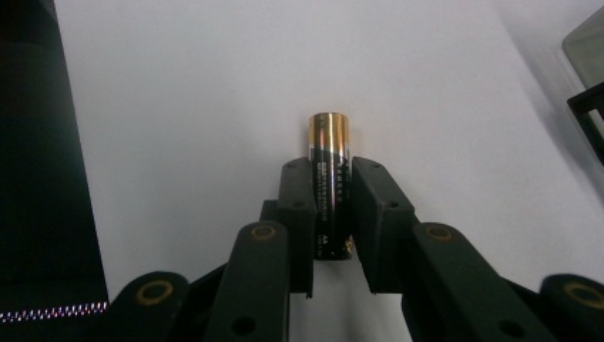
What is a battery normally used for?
Powering small electronic devices
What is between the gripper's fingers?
A black and gold battery is between the gripper's fingers.
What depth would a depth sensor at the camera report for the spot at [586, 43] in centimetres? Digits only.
11
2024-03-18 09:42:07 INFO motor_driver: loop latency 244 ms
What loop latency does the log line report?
244 ms
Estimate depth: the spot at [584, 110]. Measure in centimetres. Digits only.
11
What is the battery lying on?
A plain white surface
